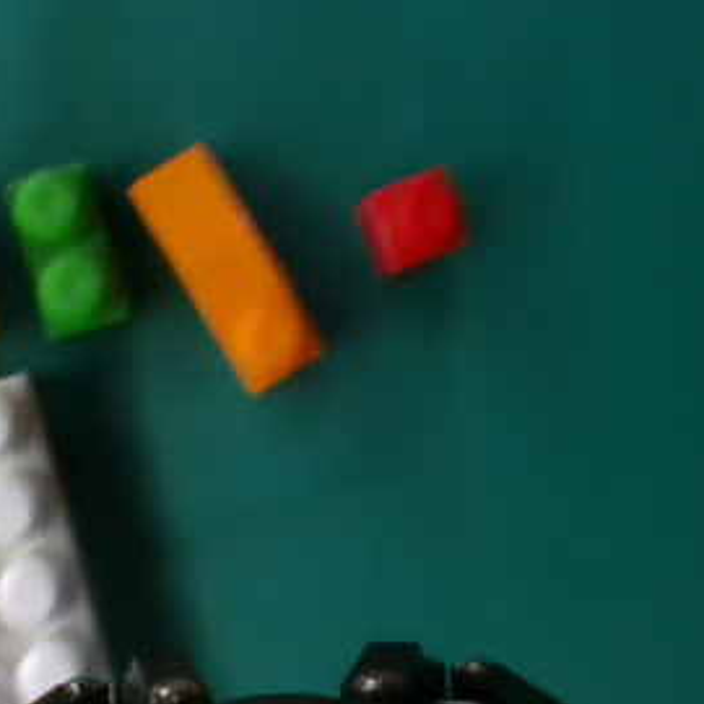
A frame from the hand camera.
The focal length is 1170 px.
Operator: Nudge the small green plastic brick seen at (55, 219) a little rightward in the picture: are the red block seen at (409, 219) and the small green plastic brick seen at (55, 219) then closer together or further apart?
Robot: Closer together
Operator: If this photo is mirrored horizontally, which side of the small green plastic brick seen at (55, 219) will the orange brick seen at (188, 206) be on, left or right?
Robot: Left
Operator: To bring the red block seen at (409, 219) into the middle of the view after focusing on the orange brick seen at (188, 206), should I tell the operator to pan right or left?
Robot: Right
